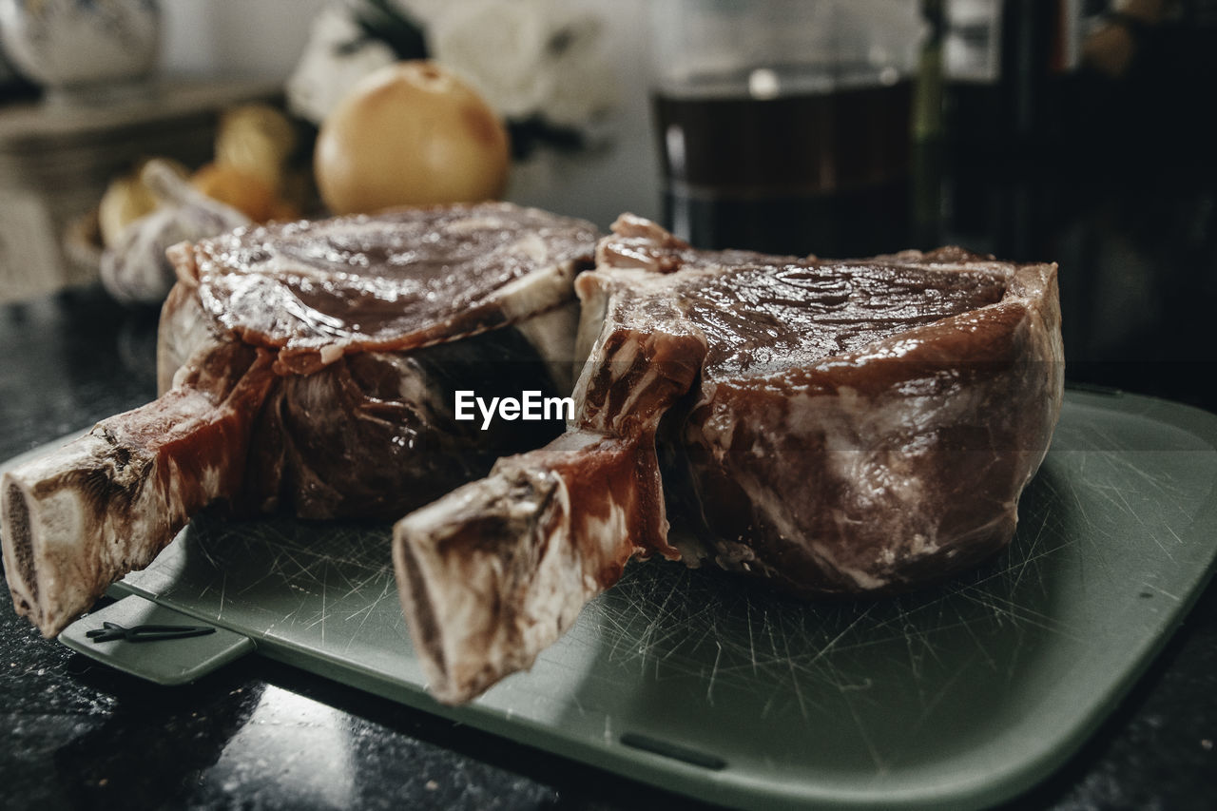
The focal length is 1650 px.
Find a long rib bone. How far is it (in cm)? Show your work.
Pixel: (550, 511)
Endpoints: (430, 685), (682, 324)
Size in the image = sqrt((682 - 430)**2 + (685 - 324)**2) = 440 px
Actual size ~ 11.0 cm
Distance from the camera = focal length * actual size / size in the image = 1650 * 11.0 / 440 = 41.2 cm
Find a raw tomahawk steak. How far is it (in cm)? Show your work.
Pixel: (748, 440)
Endpoints: (398, 571), (1055, 323)
Size in the image = sqrt((1055 - 398)**2 + (571 - 323)**2) = 702 px
Actual size ~ 18.9 cm
Distance from the camera = focal length * actual size / size in the image = 1650 * 18.9 / 702 = 44.4 cm
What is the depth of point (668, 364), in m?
0.454
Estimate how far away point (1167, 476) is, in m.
0.512
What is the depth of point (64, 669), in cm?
46.3
